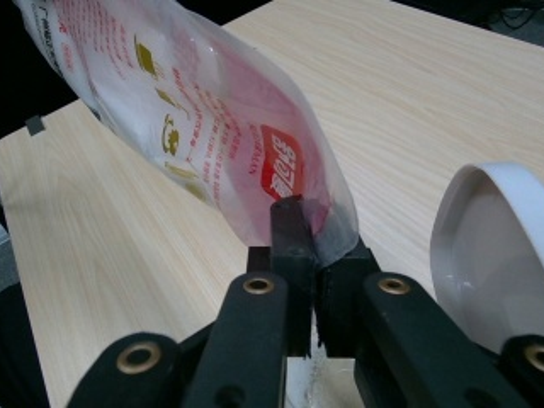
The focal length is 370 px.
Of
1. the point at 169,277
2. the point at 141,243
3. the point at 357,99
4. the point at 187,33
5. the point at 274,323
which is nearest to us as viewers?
the point at 274,323

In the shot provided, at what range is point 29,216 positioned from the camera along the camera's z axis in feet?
1.313

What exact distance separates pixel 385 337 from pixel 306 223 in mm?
37

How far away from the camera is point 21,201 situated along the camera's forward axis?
42.0 centimetres

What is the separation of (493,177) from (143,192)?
0.348m

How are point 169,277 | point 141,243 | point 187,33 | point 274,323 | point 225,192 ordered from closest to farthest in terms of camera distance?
point 274,323
point 187,33
point 225,192
point 169,277
point 141,243

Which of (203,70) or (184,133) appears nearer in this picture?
(203,70)

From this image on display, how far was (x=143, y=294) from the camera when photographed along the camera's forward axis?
31.2 centimetres

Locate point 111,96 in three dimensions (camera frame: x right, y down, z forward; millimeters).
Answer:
(-75, -50, 172)

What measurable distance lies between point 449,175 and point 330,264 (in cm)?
29.1

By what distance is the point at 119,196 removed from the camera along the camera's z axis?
394 mm

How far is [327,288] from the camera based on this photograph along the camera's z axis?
0.081 meters

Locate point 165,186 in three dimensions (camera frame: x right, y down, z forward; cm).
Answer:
(-11.2, -1.9, 39.0)

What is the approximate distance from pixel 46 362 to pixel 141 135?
0.227m

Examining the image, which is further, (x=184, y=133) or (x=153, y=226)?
(x=153, y=226)

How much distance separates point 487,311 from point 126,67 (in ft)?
0.560

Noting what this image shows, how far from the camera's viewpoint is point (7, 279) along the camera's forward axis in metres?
1.129

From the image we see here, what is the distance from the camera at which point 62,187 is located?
0.422 m

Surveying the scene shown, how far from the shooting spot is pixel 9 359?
1.212ft

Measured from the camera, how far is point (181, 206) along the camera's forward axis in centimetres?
36.8

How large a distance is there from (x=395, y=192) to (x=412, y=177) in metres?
0.024

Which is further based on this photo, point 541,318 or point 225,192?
point 225,192

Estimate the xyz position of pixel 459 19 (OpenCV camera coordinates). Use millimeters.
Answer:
(740, -727, 1441)
